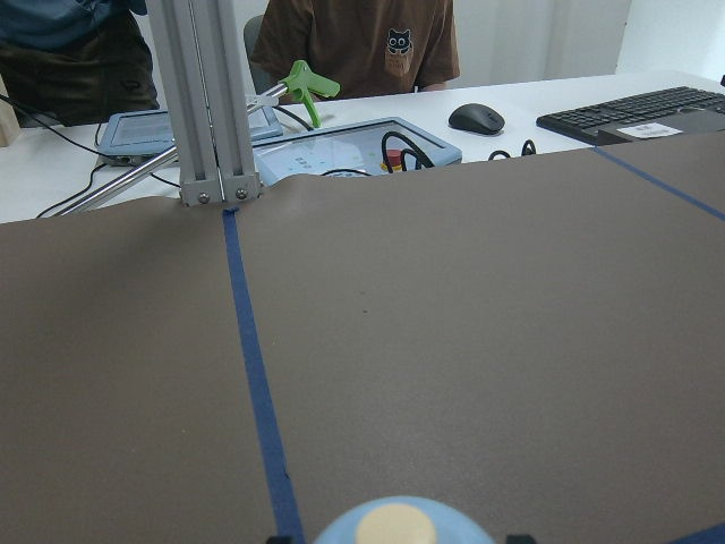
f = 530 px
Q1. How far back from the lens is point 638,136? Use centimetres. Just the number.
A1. 71.0

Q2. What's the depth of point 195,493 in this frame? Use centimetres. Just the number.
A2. 22.7

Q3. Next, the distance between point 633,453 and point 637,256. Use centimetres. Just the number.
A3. 19.2

